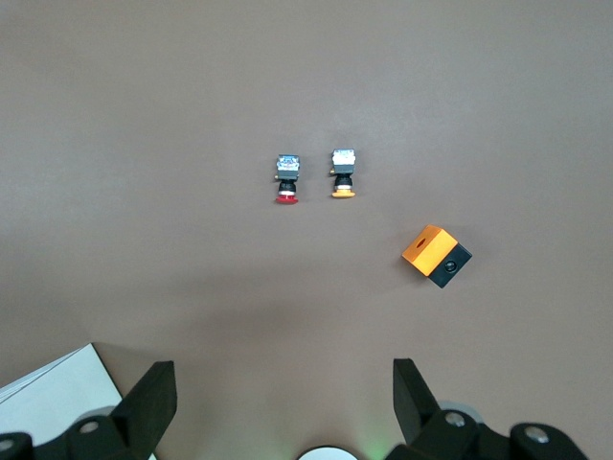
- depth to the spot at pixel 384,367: 671 mm
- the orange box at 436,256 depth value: 568 mm
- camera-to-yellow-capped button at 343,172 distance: 607 mm
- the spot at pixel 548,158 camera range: 623 mm
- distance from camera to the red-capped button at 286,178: 610 mm
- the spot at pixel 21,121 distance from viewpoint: 634 mm
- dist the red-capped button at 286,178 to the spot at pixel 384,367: 381 mm
